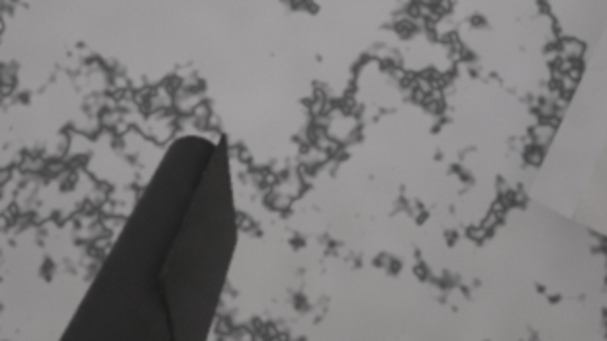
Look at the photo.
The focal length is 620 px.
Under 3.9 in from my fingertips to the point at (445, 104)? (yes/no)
Yes

